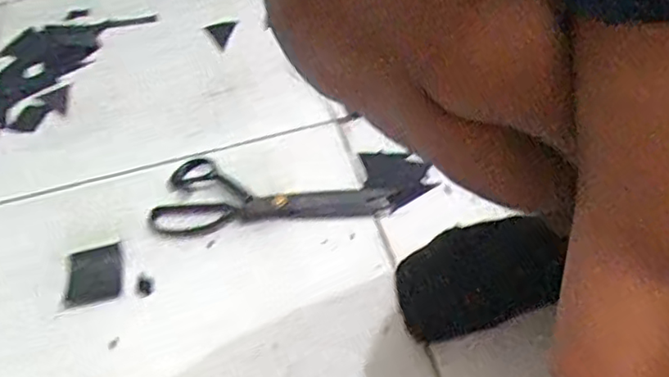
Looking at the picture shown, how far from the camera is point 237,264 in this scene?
1.874ft

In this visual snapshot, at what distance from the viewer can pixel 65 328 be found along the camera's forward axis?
1.758ft

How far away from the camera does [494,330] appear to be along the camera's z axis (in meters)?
0.502

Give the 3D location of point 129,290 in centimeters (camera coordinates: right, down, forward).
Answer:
(-18.9, 9.4, 56.0)

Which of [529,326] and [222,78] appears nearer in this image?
[529,326]

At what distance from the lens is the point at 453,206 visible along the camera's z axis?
0.583m

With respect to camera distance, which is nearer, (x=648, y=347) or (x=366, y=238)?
(x=648, y=347)

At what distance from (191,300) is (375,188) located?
207 mm

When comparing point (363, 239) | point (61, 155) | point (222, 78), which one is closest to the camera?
point (363, 239)

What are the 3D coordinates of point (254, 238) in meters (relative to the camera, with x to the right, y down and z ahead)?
(-0.078, 0.049, 0.586)

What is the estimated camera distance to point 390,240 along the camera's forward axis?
22.60 inches

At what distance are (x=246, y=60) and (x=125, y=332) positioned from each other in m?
0.375

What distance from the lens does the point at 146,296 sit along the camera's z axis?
55.6 cm

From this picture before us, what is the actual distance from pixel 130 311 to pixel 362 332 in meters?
0.211

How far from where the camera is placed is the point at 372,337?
1.682 ft

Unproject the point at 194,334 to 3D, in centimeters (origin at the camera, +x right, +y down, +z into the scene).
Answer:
(-12.2, 12.7, 52.7)

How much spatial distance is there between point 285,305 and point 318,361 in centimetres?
6.2

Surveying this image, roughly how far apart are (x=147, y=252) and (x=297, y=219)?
0.479 feet

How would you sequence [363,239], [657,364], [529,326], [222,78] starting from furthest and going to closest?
[222,78] > [363,239] > [529,326] > [657,364]

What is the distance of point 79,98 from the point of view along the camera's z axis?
28.54 inches

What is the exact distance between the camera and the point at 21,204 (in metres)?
0.635

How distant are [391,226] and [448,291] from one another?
9.0 cm

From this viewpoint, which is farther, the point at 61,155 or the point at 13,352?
the point at 61,155
